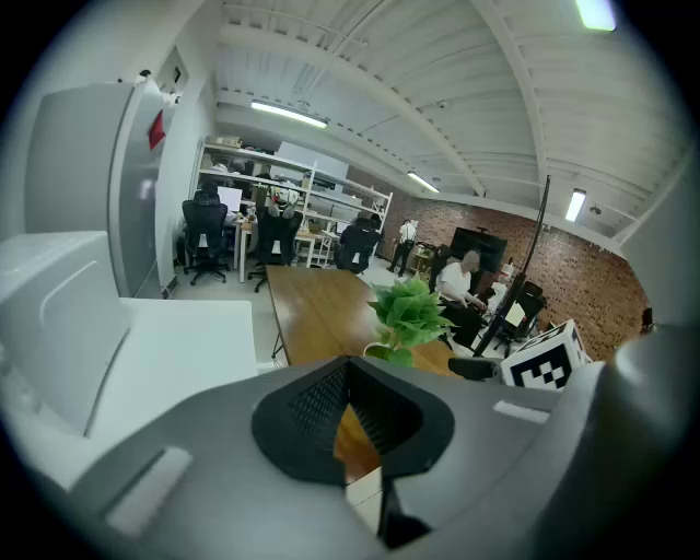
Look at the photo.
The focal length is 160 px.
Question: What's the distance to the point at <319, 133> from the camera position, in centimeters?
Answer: 264.5 centimeters

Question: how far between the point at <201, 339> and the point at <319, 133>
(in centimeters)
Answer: 383.5 centimeters

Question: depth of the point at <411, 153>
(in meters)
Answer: 3.014 meters

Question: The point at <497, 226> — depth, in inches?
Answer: 125.4 inches

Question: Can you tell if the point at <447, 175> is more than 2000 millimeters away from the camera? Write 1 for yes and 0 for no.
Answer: 1

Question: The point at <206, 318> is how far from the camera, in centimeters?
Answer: 37.1 centimeters

